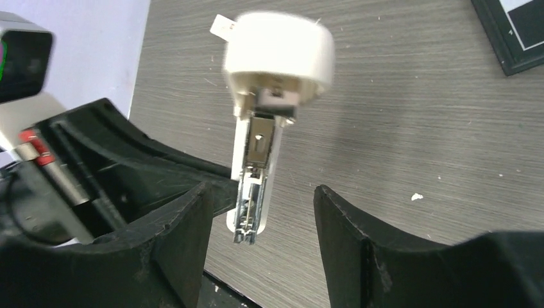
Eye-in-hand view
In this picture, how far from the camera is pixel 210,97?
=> 45.8 cm
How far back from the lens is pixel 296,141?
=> 35.3 cm
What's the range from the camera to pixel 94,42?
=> 59.8 cm
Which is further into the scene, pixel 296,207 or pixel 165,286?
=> Pixel 296,207
